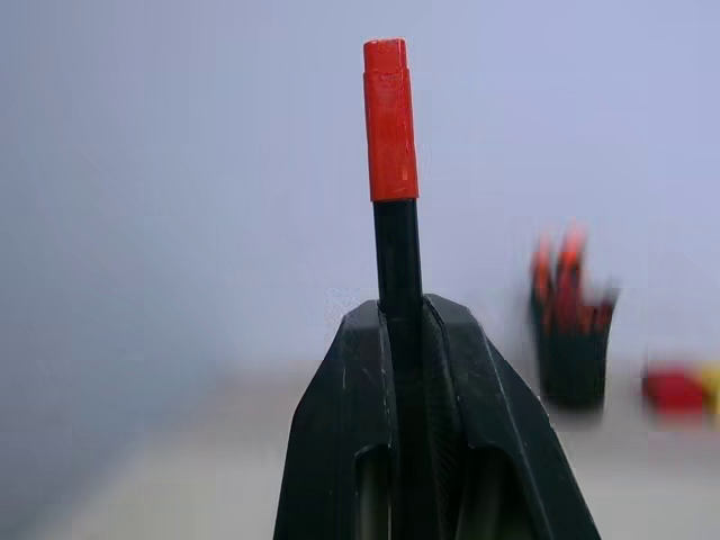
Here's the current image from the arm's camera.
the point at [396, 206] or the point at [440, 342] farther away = point at [396, 206]
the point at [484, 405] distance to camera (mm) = 63
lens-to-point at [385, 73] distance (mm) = 97
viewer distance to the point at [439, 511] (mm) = 68
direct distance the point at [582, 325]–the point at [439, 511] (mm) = 398
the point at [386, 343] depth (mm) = 77
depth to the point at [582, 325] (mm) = 413
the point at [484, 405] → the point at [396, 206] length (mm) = 48
